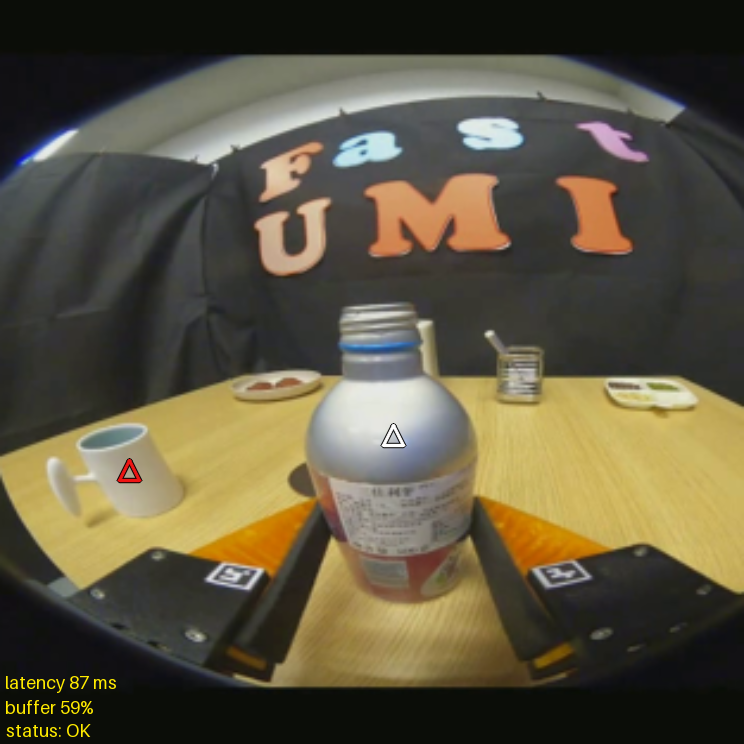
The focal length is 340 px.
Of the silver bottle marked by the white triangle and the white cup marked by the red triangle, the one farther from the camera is the white cup.
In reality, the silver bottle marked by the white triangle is 0.060 metres wide.
